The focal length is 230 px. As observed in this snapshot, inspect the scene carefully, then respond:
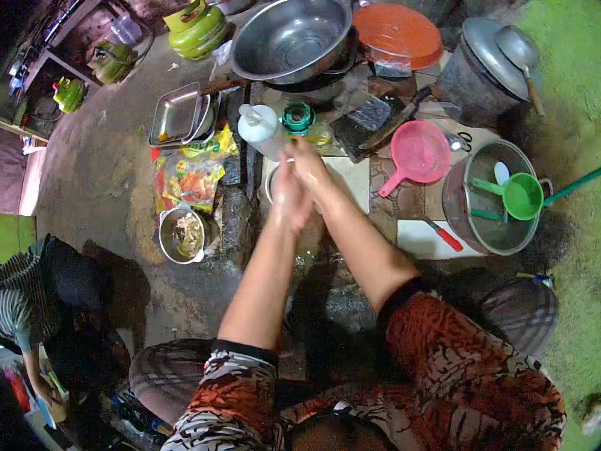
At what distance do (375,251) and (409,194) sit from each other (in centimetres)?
46.8

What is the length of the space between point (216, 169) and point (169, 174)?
0.650ft

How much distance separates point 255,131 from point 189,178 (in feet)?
1.038

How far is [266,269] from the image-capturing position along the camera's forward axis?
0.362m

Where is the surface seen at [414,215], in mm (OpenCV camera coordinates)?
(380, -33, 710)

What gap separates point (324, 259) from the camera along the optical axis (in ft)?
2.539

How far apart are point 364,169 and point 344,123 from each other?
0.171 meters

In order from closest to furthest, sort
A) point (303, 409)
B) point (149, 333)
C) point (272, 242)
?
point (303, 409), point (272, 242), point (149, 333)

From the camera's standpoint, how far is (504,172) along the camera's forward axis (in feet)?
1.611

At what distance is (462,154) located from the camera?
0.644 metres

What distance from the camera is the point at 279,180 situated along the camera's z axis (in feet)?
1.288

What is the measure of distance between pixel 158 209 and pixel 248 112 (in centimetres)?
51.5

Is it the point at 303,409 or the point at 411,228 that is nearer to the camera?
the point at 303,409

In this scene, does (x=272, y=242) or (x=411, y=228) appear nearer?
(x=272, y=242)

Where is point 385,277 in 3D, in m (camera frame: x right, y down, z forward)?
(0.127, 0.080, 0.326)

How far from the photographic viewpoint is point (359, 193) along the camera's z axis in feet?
2.435

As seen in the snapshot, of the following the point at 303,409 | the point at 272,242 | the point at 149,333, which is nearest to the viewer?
the point at 303,409

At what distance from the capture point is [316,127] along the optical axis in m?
0.719

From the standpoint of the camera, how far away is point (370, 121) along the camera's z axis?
671 mm

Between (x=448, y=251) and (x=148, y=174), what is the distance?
3.777 feet

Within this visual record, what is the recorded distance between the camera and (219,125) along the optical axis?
2.261 feet

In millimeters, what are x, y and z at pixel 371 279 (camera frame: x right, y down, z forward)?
(108, 84, 338)
